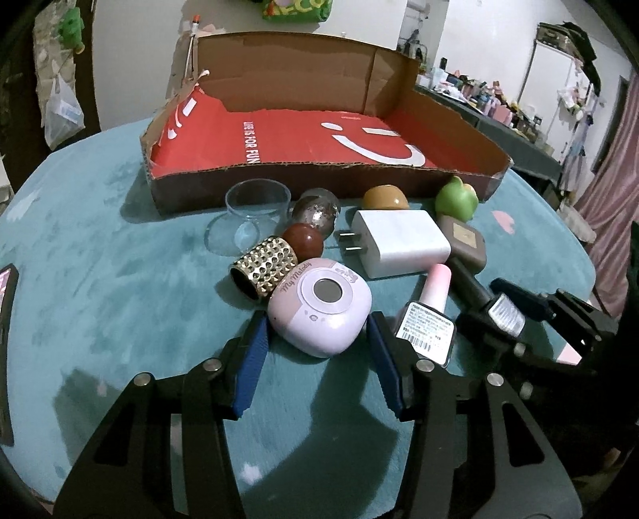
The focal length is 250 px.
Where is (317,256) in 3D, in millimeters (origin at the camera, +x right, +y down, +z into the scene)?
(0, 1, 142)

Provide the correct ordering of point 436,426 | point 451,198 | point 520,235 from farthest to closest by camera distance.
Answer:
1. point 520,235
2. point 451,198
3. point 436,426

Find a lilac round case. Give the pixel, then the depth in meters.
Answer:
[319, 307], 0.107 meters

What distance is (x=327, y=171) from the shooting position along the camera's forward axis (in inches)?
6.46

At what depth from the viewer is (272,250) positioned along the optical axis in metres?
0.128

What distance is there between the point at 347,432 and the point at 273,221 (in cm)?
12.9

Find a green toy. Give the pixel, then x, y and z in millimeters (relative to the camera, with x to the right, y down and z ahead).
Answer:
[455, 199], at (121, -48, 187)

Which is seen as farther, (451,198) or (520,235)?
(520,235)

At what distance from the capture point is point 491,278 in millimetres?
168

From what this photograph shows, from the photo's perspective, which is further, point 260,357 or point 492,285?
point 492,285

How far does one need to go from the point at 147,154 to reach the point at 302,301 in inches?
5.19

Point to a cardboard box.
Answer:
(319, 187)

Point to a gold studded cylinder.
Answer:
(263,267)

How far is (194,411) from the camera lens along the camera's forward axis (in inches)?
2.08

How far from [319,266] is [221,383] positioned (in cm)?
7.4

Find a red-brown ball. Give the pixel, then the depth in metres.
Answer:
(303, 239), 0.138 metres

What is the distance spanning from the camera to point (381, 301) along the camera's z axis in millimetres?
141

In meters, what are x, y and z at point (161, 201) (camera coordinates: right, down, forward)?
(-0.112, -0.039, 0.149)

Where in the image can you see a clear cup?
[255,203]

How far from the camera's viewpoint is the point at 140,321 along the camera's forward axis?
106 millimetres

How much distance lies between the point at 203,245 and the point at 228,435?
0.114 metres

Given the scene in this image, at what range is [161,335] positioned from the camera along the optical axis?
0.105m

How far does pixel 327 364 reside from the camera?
111 mm
